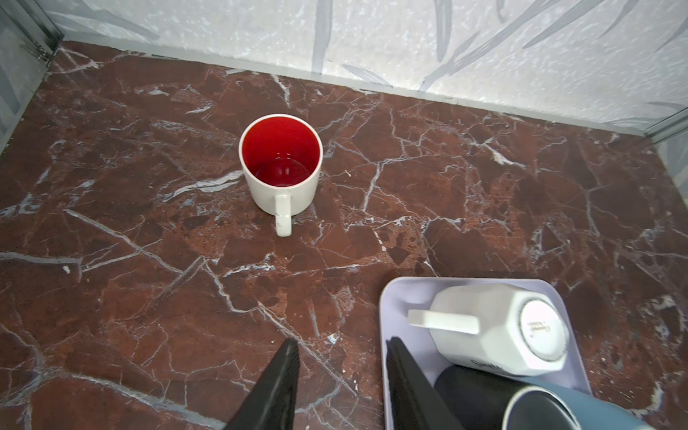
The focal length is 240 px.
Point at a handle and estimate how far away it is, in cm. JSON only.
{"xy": [421, 318], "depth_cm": 25.1}
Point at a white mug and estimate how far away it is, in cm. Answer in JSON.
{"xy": [498, 327], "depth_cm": 20.7}
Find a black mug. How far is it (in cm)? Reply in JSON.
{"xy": [491, 400], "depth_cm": 20.6}
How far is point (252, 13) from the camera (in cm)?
34.7
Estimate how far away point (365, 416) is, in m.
0.254
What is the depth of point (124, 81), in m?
0.327
